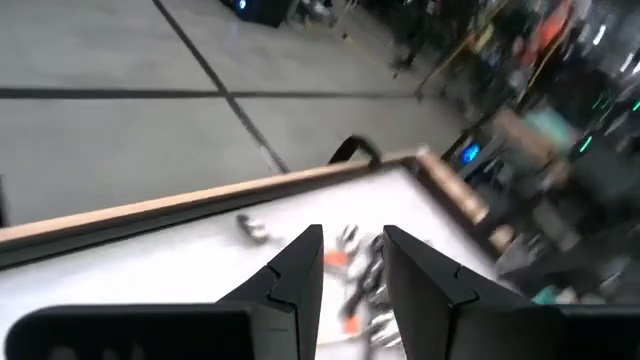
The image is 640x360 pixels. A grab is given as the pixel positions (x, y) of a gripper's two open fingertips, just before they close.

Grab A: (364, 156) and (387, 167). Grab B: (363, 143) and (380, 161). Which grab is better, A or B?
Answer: A

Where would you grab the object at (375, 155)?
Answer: [[358, 137], [385, 167]]

